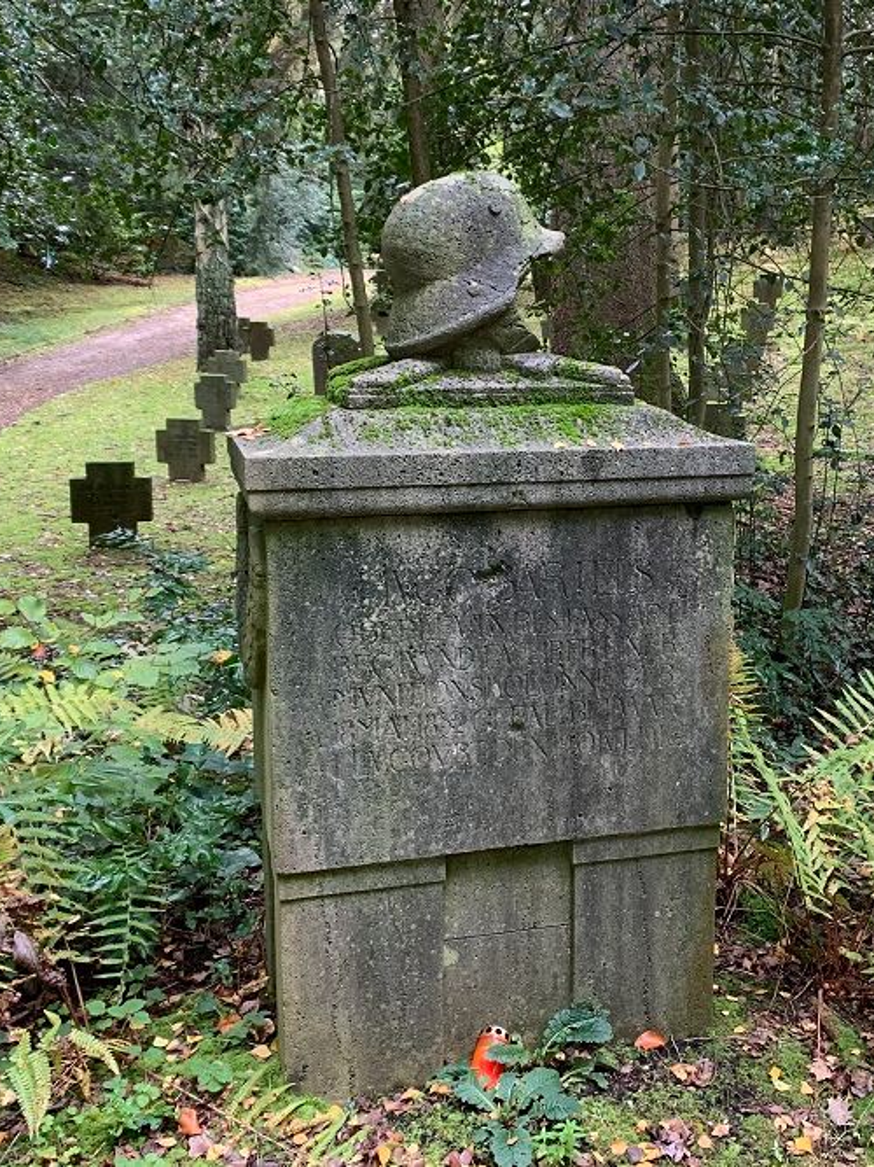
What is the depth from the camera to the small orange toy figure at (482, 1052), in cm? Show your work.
Opposite edges: (500, 1026), (481, 1086)
Real span parallel to the image plane ≈ 18.8 cm
Apparent span = √((500 − 481)² + (1086 − 1026)²) = 63 px
Focal length ≈ 1240 px
Depth = focal length × real span ÷ apparent span = 1240 × 18.8 ÷ 63 = 370.0 cm
